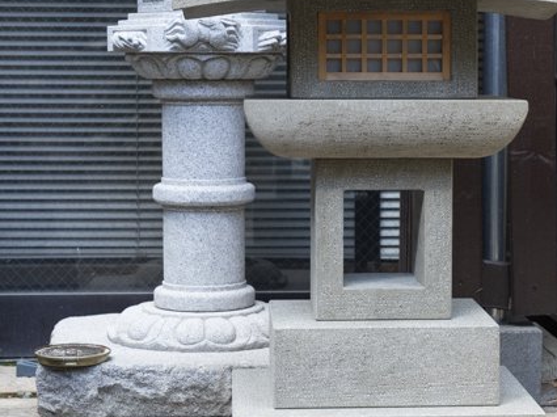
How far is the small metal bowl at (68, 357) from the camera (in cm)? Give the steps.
Edges: (35, 357), (110, 353)
True span: about 31.2 cm
Apparent span = sqrt((110 - 35)^2 + (357 - 353)^2) = 75 px
Focal length: about 1400 px
Depth = focal length * true span / apparent span = 1400 * 31.2 / 75 = 582.4 cm
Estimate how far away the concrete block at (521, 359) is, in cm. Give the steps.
Edges: (538, 326), (538, 403)
True span: about 33.0 cm
Apparent span = 403 - 326 = 77 px
Depth = focal length * true span / apparent span = 1400 * 33.0 / 77 = 600.0 cm
